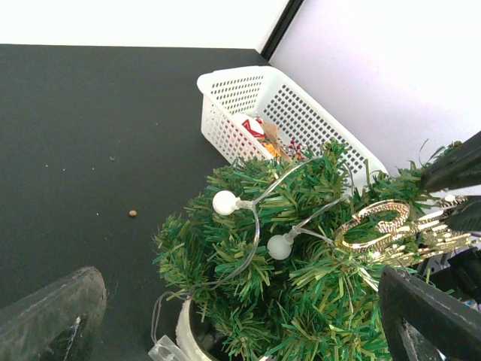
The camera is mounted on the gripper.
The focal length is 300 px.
Lateral offset, tool tip to the white bulb at (224,202), in cm? Answer in JSON. Use signs: + is right.
=> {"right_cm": -1.2}
what is distance of the white bulb at (224,202) to the camera
Give it in cm. Answer in JSON.
=> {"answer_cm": 18.2}
